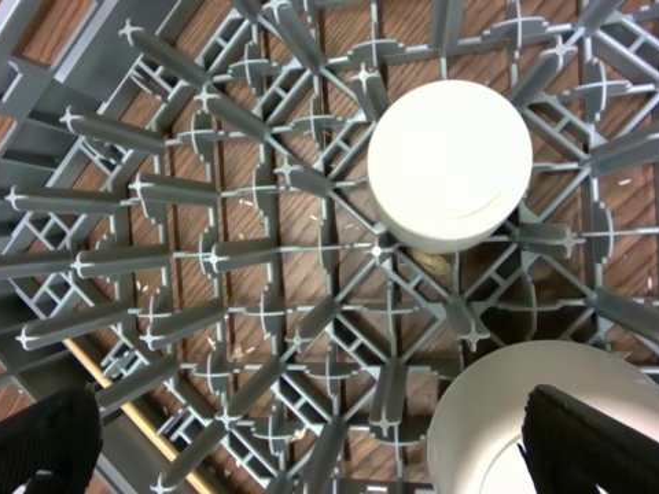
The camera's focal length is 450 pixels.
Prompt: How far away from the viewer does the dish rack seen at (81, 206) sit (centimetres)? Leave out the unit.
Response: 26.3

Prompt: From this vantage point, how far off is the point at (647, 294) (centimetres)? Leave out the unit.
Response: 25.3

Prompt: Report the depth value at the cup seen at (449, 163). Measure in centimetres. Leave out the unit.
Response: 16.0

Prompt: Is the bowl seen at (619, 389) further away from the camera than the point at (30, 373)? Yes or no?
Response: No.

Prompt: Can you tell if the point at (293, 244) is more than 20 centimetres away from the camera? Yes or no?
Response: Yes.

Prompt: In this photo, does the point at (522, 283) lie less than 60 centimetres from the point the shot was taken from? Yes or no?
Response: Yes.

